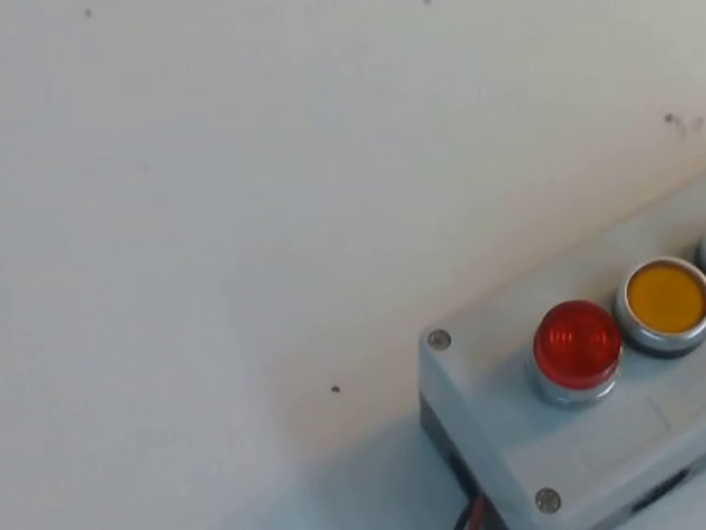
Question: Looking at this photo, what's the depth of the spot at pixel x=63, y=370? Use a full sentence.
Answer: The distance from the camera to the spot at pixel x=63, y=370 is 42.7 cm.

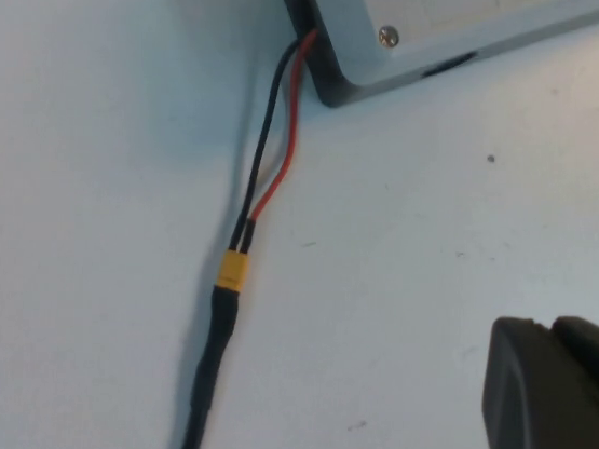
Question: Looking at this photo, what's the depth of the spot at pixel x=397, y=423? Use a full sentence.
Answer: The distance from the camera to the spot at pixel x=397, y=423 is 28.9 cm.

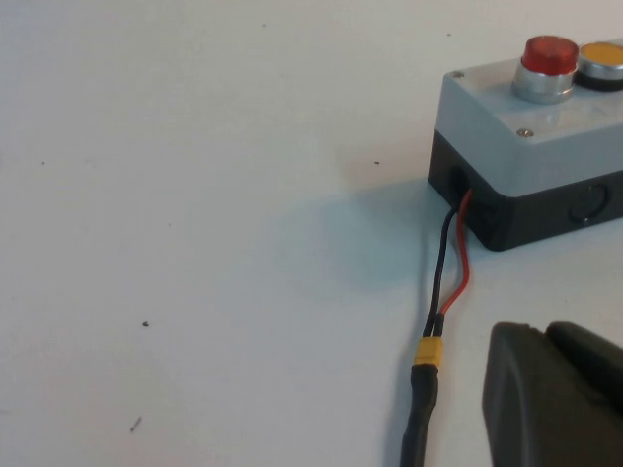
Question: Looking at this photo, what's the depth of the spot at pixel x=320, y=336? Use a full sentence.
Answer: The distance from the camera to the spot at pixel x=320, y=336 is 28.8 cm.

